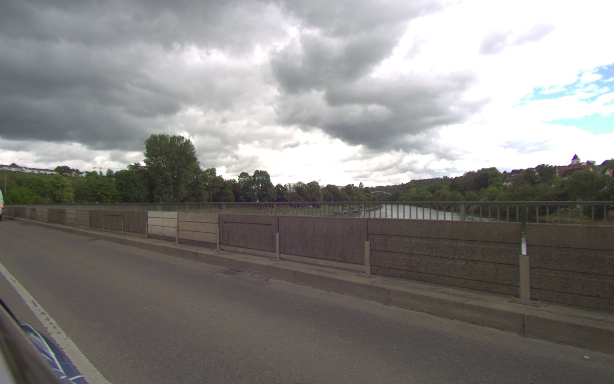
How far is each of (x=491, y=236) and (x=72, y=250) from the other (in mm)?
11223

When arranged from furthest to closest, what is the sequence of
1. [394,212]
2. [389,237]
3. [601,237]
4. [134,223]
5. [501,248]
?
[134,223]
[394,212]
[389,237]
[501,248]
[601,237]

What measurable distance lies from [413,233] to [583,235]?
1.88 m

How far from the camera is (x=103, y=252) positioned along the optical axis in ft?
30.4

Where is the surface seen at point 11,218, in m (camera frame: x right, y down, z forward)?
(-26.08, 2.41, 28.61)

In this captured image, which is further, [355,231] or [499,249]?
[355,231]

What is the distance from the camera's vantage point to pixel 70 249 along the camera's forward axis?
32.9ft

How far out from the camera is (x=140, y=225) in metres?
11.2

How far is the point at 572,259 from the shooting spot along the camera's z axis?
350cm

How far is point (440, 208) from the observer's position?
5969mm

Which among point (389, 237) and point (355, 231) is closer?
point (389, 237)

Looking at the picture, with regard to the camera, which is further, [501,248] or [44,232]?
[44,232]

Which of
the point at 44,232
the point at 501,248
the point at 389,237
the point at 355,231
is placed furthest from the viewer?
the point at 44,232

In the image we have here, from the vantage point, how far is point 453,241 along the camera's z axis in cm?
432

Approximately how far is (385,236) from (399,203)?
168 centimetres

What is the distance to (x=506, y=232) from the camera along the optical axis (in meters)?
3.91

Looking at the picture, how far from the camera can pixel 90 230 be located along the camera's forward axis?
1446 centimetres

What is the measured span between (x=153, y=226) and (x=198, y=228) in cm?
285

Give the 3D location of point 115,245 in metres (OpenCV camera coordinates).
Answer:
(-6.43, 1.82, 10.97)

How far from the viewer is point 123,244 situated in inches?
424

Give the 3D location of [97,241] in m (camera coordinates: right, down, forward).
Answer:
(-7.74, 1.85, 12.04)

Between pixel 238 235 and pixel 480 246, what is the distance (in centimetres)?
505

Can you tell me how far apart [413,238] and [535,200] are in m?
2.07
